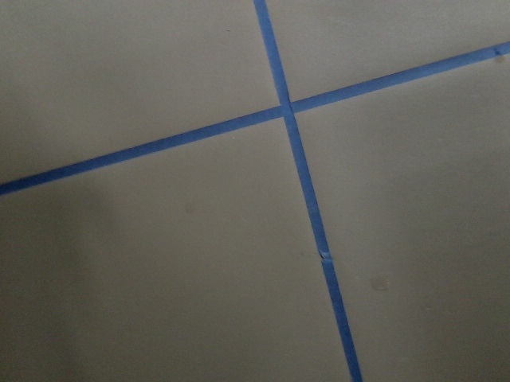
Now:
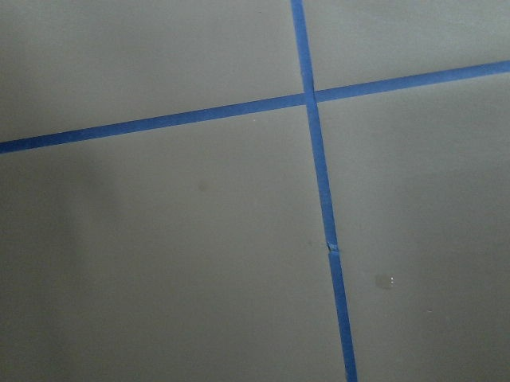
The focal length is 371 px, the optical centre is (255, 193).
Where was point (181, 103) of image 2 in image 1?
[160, 129]
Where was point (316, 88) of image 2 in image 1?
[292, 99]
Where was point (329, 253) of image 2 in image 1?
[322, 261]
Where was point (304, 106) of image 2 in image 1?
[282, 118]
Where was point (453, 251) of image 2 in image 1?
[447, 247]
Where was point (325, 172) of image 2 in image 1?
[310, 181]
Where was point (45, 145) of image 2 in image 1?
[34, 183]
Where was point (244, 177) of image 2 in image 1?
[230, 195]
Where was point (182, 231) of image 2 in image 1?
[175, 253]
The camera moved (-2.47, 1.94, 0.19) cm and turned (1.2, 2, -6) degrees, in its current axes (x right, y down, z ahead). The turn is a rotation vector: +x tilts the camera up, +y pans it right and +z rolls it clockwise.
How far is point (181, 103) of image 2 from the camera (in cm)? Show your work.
Match in image 1: (160, 129)
Lens distortion: small
Without the rotation = (160, 129) rotated by (-1.2, -2, 6) degrees = (153, 126)
Shift in x = 153 − 181 = -28 px
Pixels from centre = 153 − 255 = -102 px
Depth = (focal length × move right − pixels from centre × move ahead) / shift = (371 × (-2.47) − (-102) × 0.19) / (-28) = (-916.37 − (-19.38)) / (-28) = -896.99 / (-28) = 32.0 cm
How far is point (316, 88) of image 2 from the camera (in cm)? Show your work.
Match in image 1: (292, 99)
Lens distortion: small
Without the rotation = (292, 99) rotated by (-1.2, -2, 6) degrees = (288, 111)
Shift in x = 288 − 316 = -28 px
Pixels from centre = 288 − 255 = 33 px
Depth = (focal length × move right − pixels from centre × move ahead) / shift = (371 × (-2.47) − 33 × 0.19) / (-28) = (-916.37 − 6.27) / (-28) = -922.64 / (-28) = 33.0 cm
